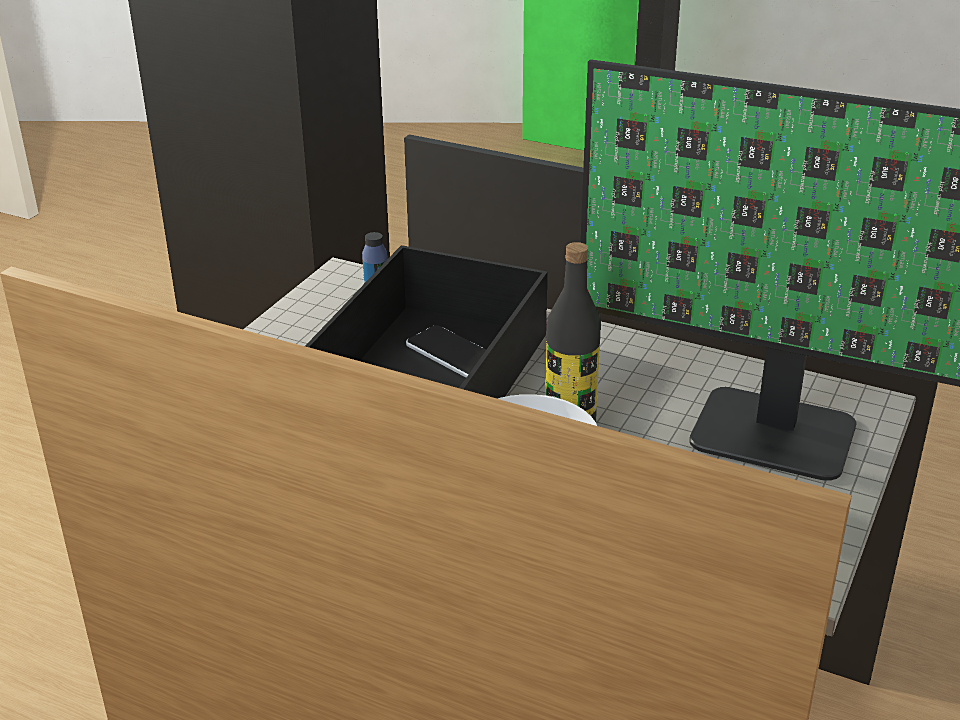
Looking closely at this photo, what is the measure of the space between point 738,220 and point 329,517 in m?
0.675

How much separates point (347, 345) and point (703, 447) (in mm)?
572

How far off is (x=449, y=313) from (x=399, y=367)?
0.176 m

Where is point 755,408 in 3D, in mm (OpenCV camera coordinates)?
(415, 73, 1908)

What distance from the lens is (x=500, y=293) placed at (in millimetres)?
2092

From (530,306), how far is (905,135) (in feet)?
2.121

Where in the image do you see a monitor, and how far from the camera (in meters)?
[775,239], 1.705 meters

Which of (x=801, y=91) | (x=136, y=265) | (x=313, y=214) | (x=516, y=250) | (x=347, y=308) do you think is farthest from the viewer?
(x=136, y=265)

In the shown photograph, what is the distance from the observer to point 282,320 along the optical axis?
7.068ft

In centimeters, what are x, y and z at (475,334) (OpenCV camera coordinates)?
(-0.7, -4.2, 210.6)

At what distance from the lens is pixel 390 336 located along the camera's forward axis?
2.102 metres

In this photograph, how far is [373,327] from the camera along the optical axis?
2066 millimetres

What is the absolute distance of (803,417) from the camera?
1887 millimetres

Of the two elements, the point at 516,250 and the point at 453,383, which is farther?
the point at 516,250

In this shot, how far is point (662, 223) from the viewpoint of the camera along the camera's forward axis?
1760 millimetres

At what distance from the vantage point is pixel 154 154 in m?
3.195

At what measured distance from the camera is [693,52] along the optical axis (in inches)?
200.99

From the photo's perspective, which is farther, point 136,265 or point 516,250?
point 136,265

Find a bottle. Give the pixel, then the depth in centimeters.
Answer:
(574, 337), 175.9 centimeters
